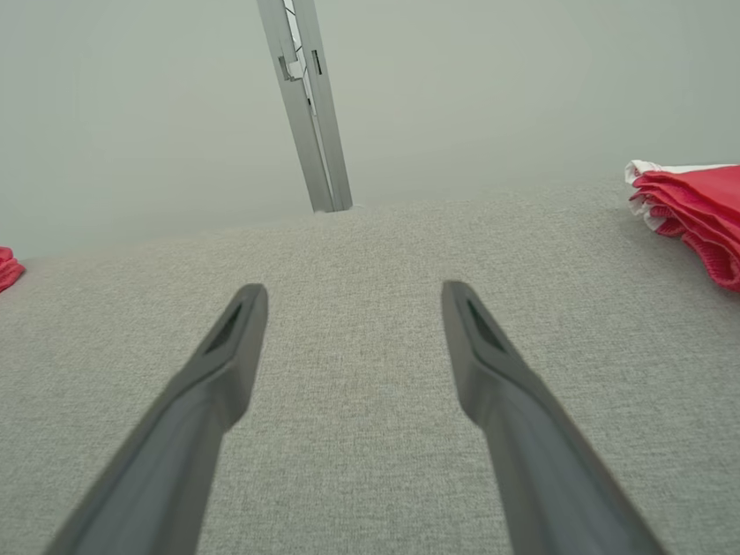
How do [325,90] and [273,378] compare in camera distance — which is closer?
[273,378]

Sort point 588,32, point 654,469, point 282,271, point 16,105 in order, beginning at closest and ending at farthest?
point 654,469
point 282,271
point 588,32
point 16,105

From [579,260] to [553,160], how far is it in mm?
456

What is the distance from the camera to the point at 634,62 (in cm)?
62.7

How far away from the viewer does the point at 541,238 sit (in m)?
0.349

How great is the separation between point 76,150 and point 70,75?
0.437ft

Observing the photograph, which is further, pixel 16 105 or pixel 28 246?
pixel 28 246

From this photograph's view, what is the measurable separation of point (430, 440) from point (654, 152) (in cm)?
68.9

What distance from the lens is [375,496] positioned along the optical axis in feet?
0.658

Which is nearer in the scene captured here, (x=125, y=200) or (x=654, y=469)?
(x=654, y=469)

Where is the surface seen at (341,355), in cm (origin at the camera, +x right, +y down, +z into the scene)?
(-1.7, 4.8, 27.1)

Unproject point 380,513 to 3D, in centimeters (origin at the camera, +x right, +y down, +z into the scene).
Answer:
(0.5, 10.3, 19.5)

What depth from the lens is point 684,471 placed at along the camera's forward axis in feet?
0.632

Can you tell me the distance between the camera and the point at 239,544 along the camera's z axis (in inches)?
7.54

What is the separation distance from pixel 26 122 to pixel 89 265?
484 mm

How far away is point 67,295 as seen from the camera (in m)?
0.397

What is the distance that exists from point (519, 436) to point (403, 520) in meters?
0.142

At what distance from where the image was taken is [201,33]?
24.85 inches

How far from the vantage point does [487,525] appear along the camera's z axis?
18.6cm

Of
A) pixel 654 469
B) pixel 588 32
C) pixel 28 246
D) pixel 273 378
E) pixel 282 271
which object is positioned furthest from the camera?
pixel 28 246

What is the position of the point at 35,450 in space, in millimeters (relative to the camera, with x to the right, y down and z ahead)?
(-200, 104, 246)

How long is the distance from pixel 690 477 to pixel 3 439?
0.371 meters

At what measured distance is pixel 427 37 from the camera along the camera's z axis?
62.2 centimetres
